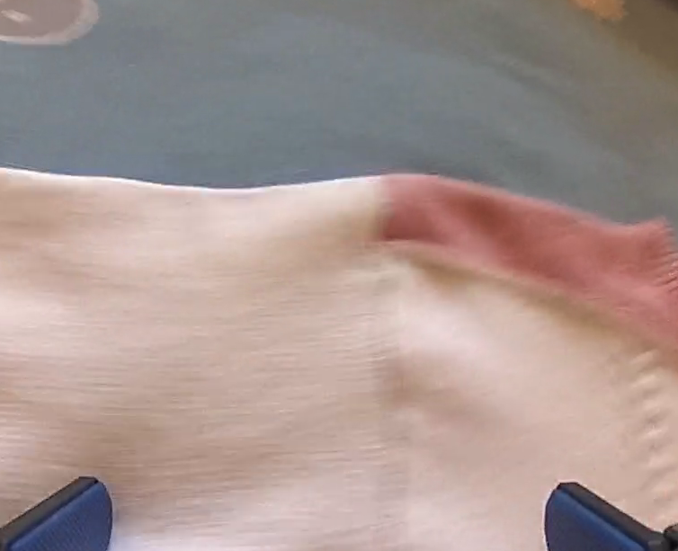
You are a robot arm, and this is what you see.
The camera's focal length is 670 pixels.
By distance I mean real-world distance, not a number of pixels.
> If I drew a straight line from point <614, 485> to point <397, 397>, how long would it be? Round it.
approx 3 inches
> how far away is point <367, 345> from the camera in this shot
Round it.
It's 7 inches away.
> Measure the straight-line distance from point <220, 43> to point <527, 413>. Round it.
Approximately 7 inches.
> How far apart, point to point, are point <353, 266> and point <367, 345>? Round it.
1 inch
